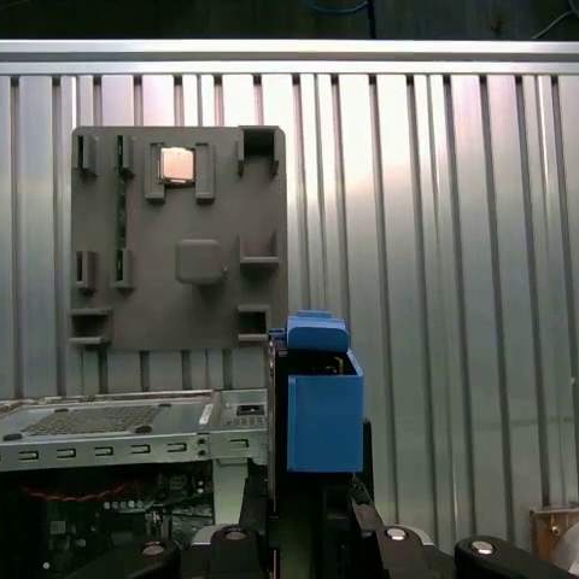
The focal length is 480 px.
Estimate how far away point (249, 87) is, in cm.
47.7
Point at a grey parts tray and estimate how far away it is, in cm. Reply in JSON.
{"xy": [180, 208], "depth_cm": 45.7}
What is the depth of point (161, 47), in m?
0.471
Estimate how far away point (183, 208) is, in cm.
45.7
